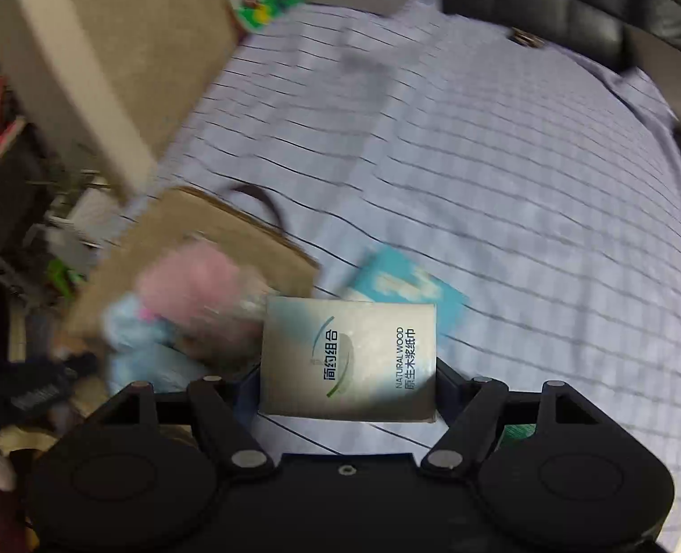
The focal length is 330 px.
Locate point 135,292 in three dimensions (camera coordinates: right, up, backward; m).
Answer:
(-0.206, -0.016, -0.291)

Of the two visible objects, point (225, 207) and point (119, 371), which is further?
point (225, 207)

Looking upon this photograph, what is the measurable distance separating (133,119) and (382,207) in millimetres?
461

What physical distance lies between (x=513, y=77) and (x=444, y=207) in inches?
15.20

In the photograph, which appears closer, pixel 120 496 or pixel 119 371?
pixel 120 496

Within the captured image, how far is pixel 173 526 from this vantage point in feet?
0.114

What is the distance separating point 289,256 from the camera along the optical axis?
11.95 inches

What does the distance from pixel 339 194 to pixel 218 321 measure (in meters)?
0.211

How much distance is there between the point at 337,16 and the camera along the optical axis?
1.837 feet

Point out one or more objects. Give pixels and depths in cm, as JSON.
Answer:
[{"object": "tissue pack", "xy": [349, 358], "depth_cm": 11.5}]

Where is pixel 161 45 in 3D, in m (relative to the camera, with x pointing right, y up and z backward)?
(-0.331, 0.421, -0.437)

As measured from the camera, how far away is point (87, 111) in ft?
1.183

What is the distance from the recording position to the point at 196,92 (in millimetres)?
569

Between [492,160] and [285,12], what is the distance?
2.217 ft

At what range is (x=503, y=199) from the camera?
0.384m

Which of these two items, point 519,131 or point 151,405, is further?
point 519,131

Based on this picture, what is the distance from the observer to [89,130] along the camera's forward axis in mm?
385

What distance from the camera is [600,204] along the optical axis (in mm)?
363
